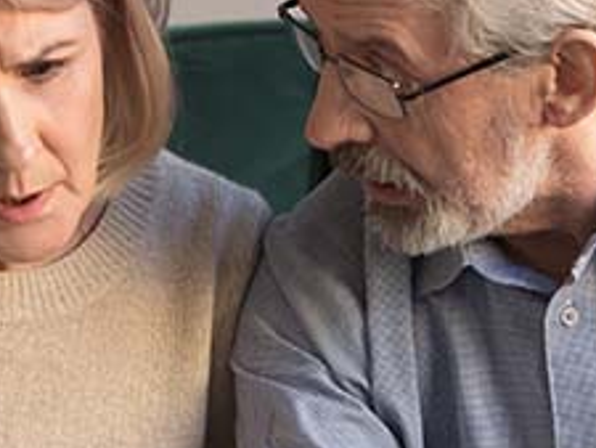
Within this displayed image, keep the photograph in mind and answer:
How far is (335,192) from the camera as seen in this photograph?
1.93 metres

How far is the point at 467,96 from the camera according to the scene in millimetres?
1763

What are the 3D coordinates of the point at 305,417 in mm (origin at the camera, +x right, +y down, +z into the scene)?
(5, 125, 1838)

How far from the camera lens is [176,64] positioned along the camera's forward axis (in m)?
2.20

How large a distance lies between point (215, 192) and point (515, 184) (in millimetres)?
276

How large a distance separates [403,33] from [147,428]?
353 millimetres

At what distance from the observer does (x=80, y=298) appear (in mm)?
1900

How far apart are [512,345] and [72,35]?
1.17ft

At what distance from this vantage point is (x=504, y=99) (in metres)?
1.77

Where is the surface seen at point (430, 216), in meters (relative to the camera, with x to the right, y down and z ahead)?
(0.08, 0.00, 1.78)

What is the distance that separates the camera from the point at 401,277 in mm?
1879

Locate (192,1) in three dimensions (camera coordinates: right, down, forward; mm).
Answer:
(-107, -224, 2872)

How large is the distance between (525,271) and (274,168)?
36 cm

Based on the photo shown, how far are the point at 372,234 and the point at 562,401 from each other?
0.16 m

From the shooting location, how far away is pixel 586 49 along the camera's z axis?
176cm

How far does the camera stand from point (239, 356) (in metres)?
1.91

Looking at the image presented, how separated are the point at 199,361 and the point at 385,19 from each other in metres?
0.32

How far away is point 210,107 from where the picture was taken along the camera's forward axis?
2.19 m
